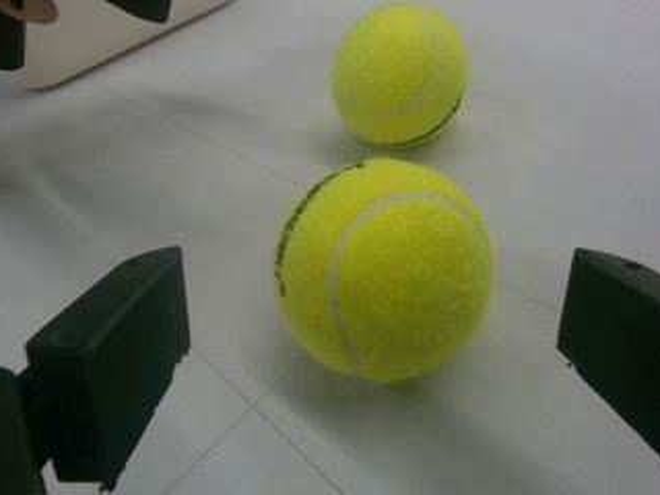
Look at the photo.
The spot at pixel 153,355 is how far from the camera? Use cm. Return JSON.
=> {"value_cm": 8.2}
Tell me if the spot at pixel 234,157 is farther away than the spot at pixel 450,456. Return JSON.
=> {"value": true}
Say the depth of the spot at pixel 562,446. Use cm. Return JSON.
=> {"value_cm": 12.7}
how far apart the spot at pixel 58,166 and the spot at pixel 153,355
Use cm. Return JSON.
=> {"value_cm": 25.7}
